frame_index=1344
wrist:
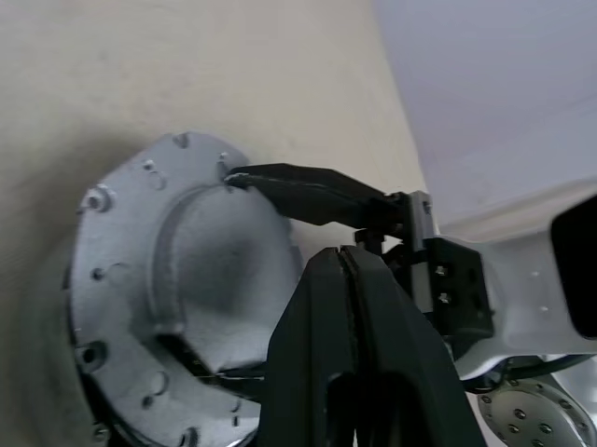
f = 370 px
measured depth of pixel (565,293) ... 12.7 centimeters
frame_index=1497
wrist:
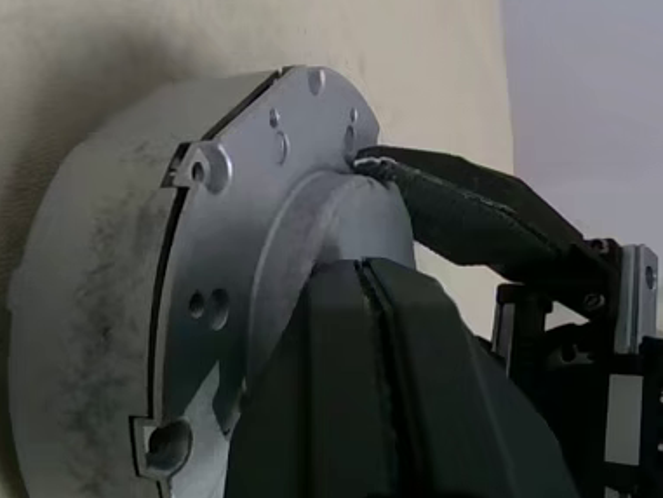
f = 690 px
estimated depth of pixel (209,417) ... 9.2 centimeters
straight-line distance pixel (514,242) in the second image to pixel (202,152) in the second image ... 8.9 centimeters
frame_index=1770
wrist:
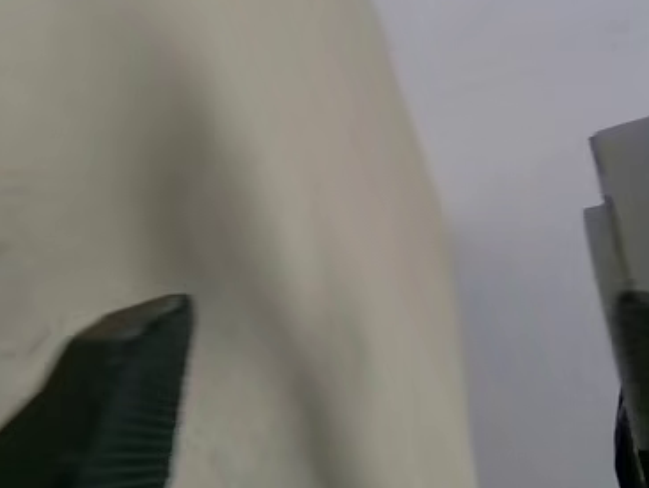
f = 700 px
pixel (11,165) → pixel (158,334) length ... 7.6 centimeters
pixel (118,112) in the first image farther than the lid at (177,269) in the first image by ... 5.2 centimeters
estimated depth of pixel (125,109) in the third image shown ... 19.3 centimeters
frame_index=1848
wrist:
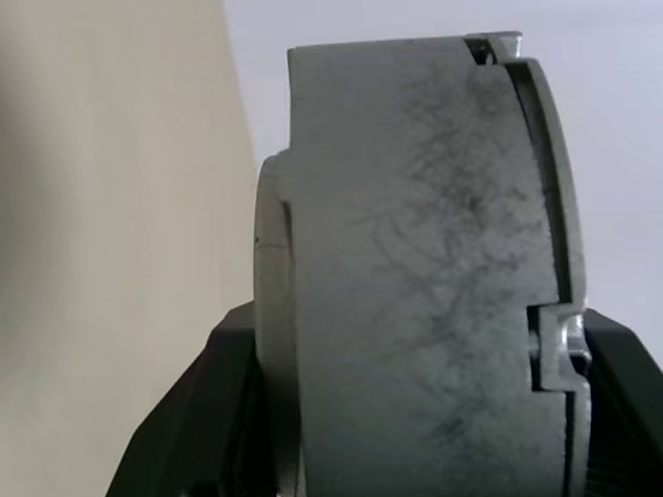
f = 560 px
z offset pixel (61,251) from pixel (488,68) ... 11.3 centimeters
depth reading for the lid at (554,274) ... 6.3 centimeters
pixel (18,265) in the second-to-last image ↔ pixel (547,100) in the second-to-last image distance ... 74.3 centimeters
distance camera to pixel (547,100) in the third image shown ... 79.2 centimeters
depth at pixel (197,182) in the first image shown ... 11.5 centimeters
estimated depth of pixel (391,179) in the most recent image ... 6.7 centimeters
